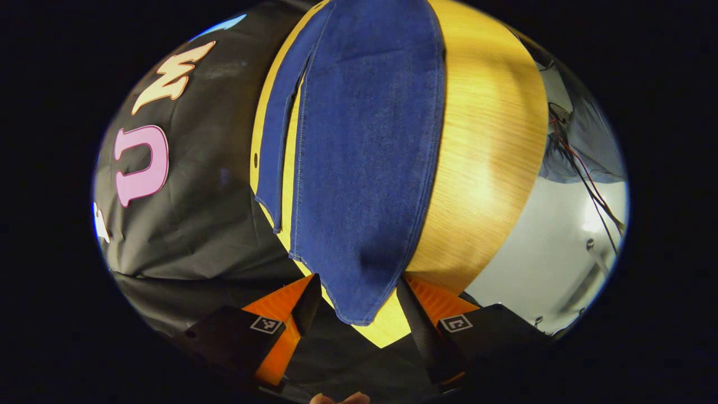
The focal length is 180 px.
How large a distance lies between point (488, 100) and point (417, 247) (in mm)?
123

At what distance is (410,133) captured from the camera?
0.354ft

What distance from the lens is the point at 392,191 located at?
0.128 m

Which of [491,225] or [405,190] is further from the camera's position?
[405,190]

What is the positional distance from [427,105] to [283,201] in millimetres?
301

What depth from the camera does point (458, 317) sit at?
6.1 cm

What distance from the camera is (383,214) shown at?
0.450 ft

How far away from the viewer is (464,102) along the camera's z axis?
78 mm

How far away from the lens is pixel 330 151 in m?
0.175

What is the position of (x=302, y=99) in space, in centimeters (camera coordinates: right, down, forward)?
(-7.8, -16.7, 19.9)

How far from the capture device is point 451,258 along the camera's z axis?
0.341 feet

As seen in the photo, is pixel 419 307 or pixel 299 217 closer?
pixel 419 307

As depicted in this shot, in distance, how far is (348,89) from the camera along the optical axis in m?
0.139

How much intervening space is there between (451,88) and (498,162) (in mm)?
61

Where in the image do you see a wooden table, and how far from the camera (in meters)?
[488, 168], 0.079 meters

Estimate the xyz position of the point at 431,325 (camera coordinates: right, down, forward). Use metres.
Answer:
(0.036, 0.067, 0.064)

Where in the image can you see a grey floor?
(549,258)

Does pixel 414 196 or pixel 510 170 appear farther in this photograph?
pixel 414 196

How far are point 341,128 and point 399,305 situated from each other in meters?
0.200
